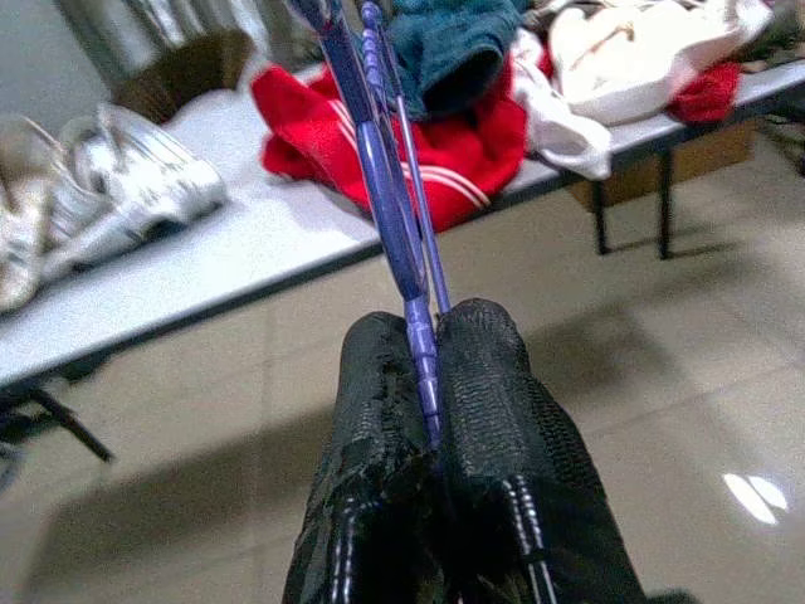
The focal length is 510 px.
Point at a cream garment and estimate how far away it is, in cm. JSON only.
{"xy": [624, 59], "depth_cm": 40.2}
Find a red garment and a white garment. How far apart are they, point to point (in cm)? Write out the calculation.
Red garment: at (708, 97), depth ~ 38.4 cm
White garment: at (571, 141), depth ~ 39.4 cm
Gap across the image ~ 10.5 cm
Depth gap = 39.4 - 38.4 = 1.0 cm
Straight-line distance = sqrt(gap across the image**2 + depth gap**2) = sqrt(10.5**2 + 1.0**2) = 10.5 cm
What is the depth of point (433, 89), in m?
0.41
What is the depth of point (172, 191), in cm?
45.4
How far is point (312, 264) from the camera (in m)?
0.39
